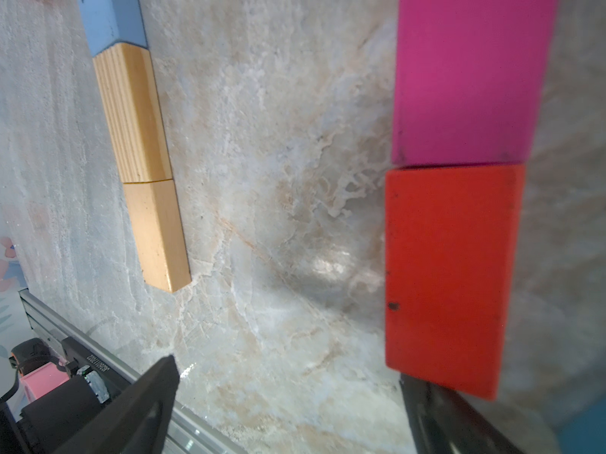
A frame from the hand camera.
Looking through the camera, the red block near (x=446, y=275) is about 0.070 meters away.
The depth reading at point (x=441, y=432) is 0.078 meters.
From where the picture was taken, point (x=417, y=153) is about 0.067 meters away.
